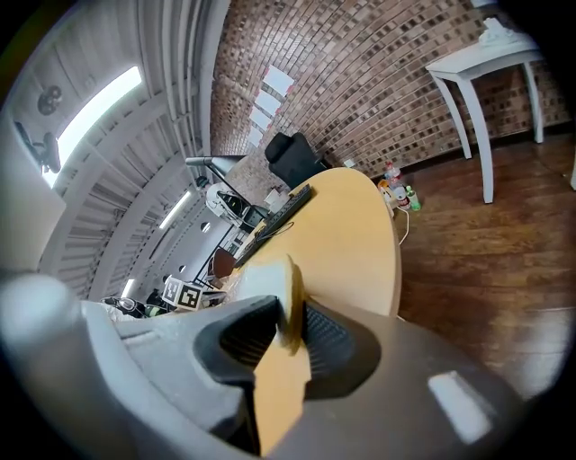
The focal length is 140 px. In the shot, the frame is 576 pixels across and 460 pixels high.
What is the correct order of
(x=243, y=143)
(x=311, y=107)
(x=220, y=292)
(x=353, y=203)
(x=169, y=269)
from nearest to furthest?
(x=353, y=203)
(x=220, y=292)
(x=311, y=107)
(x=243, y=143)
(x=169, y=269)

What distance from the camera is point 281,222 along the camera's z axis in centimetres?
43.4

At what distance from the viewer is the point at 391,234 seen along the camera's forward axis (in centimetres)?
12.4

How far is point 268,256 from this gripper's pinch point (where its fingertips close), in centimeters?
26.8

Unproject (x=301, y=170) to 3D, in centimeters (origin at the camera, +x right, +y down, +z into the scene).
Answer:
(11.8, -61.7, 133.6)

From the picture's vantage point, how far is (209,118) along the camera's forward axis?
67.30 inches

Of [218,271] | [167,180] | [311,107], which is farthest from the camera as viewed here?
[167,180]

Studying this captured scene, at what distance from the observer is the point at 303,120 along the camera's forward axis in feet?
3.986

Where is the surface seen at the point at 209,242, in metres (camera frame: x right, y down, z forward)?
(-2.662, 0.405, 4.131)

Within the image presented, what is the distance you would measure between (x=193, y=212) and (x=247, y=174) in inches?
104.37

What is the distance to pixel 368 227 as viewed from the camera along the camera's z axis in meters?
0.157

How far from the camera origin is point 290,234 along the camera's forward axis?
34.6 cm

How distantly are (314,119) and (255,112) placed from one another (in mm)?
789

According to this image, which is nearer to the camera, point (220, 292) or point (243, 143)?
point (220, 292)

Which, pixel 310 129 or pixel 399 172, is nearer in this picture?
pixel 399 172

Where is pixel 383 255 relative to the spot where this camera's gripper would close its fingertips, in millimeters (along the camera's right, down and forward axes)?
(99, -28, 11)

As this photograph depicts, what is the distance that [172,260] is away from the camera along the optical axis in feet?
11.602

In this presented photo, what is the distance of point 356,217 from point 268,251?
0.276m

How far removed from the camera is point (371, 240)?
141mm

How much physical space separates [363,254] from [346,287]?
41 millimetres

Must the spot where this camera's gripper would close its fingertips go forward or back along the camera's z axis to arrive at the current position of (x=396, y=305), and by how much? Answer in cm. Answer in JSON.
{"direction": "back", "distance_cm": 1.9}

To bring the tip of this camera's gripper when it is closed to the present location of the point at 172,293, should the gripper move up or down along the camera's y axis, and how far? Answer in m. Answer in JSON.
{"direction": "down", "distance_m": 0.108}

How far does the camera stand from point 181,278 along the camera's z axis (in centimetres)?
361.3

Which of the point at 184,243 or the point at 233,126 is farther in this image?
the point at 184,243

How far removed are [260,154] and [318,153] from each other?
3.288 ft

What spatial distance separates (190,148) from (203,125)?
1.814ft

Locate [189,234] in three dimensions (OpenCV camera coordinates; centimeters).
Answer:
(-324.8, 16.3, 384.6)
